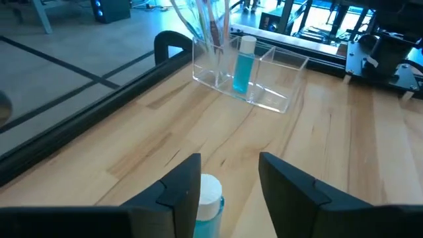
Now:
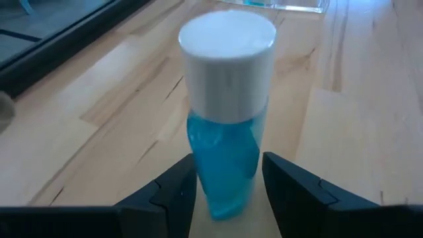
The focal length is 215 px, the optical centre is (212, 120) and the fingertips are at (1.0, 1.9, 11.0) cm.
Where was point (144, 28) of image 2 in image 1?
[157, 102]
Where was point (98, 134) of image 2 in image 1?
[117, 186]
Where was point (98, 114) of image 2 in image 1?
[118, 170]
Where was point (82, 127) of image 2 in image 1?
[107, 178]
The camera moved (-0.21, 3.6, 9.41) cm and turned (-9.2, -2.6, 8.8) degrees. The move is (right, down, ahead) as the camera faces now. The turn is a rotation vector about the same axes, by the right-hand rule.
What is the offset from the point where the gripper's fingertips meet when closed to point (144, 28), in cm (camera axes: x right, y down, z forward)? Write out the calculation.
In image 1: (157, 102)
Lens distortion: small
Corrected for the turn = (157, 102) rotated by (9.2, 2.6, -8.8) degrees = (161, 75)
Disparity in y = 75 − 28 = 47 px
Pixels from centre = 75 − 120 = -45 px
Depth = (focal length × move down − pixels from centre × move ahead) / disparity = (215 × 3.6 − (-45) × 9.41) / 47 = (774 − (-423.45)) / 47 = 1197.45 / 47 = 25.5 cm
Right of the camera ≈ -8.2 cm
Down from the camera ≈ -11.1 cm
From the fingertips = (right, down, depth) − fingertips = (-8.2, -11.1, 25.5) − (1.0, 1.9, 11.0) = (-9.2, -13.0, 14.5) cm
Between the fingers? no
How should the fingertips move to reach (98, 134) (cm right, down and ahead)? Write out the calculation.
In image 1: (117, 186)
Lens distortion: small
Corrected for the turn = (117, 186) rotated by (9.2, 2.6, -8.8) degrees = (140, 161)
Disparity in x = 140 − 98 = 42 px
Pixels from centre = 140 − 212 = -72 px
Depth = (focal length × move right − pixels from centre × move ahead) / disparity = (215 × (-0.21) − (-72) × 9.41) / 42 = (-45.15 − (-677.52)) / 42 = 632.37 / 42 = 15.1 cm
Right of the camera = (x − centre x) × depth / focal length = (98 − 212) × 15.1 / 215 = -8.0 cm
Down from the camera = (y − centre y) × depth / focal length = (134 − 120) × 15.1 / 215 = 1.0 cm
From the fingertips = (right, down, depth) − fingertips = (-8.0, 1.0, 15.1) − (1.0, 1.9, 11.0) = (-9.0, -0.9, 4.1) cm
Between the fingers? no
